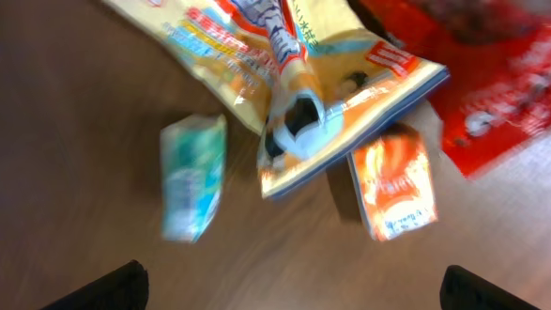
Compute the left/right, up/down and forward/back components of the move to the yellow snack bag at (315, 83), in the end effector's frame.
right by 1.3 cm / up by 4.3 cm / forward by 11.0 cm
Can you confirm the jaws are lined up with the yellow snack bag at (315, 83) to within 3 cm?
no
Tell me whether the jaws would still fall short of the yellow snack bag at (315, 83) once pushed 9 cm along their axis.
yes
